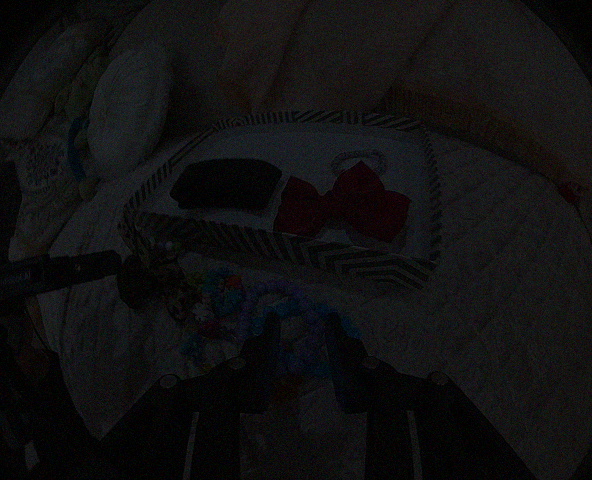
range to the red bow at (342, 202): 174mm
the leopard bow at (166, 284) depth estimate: 146mm
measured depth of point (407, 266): 124mm
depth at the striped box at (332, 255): 141mm
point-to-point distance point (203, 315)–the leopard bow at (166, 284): 37mm
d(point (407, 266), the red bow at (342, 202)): 76mm
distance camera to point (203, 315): 141mm
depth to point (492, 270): 139mm
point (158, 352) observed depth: 153mm
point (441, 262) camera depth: 155mm
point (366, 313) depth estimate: 147mm
